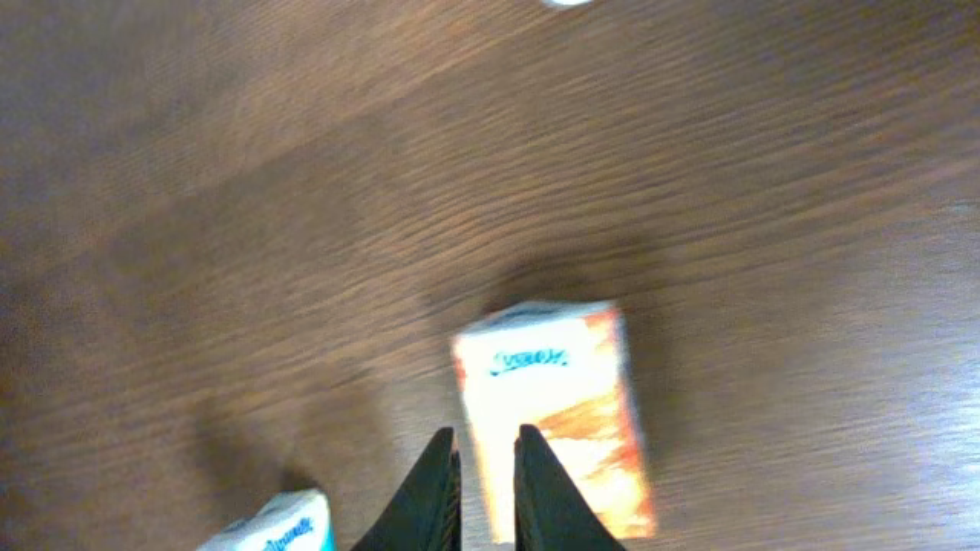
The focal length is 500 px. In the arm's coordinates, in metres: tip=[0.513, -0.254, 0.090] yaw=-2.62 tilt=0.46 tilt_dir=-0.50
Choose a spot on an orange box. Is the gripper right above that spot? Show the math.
Orange box: pixel (539, 357)
Spot straight below the gripper: (537, 370)
Offset right in the picture ≈ 0.000 m
Offset up in the picture ≈ 0.004 m
Picture right, in the arm's axes = (cos(yaw), sin(yaw)) = (cos(-2.62), sin(-2.62)) = (-0.867, -0.498)
Picture up, in the arm's axes = (-sin(yaw), cos(yaw)) = (0.498, -0.867)
Move = offset right * picture right + offset up * picture up = 0.000 * (-0.867, -0.498) + 0.004 * (0.498, -0.867) = (0.002, -0.003) m
Target = tip + move = (0.513, -0.254) + (0.002, -0.003) = (0.515, -0.257) m
Distance to move = sqrt(0.002^2 + (-0.003)^2) = 0.004 m
Lined up (within 0.02 m)? 0.004 < 0.02, so yes
